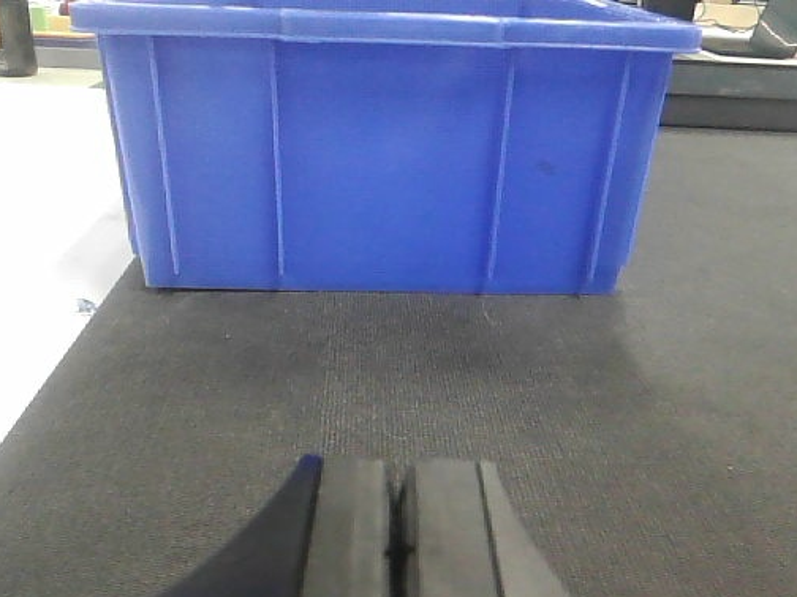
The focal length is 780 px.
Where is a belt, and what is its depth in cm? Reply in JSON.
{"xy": [683, 395], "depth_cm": 40.3}
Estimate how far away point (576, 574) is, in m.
0.283
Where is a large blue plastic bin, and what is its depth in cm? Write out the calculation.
Location: (381, 150)
Edges: (116, 147), (653, 147)
Size in pixels = 653 - 116 = 537 px
Real size ~ 31.7 cm
Distance = focal length * real size / size in pixels = 780 * 31.7 / 537 = 46.0 cm
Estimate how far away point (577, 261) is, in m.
0.504
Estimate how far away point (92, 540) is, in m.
0.290
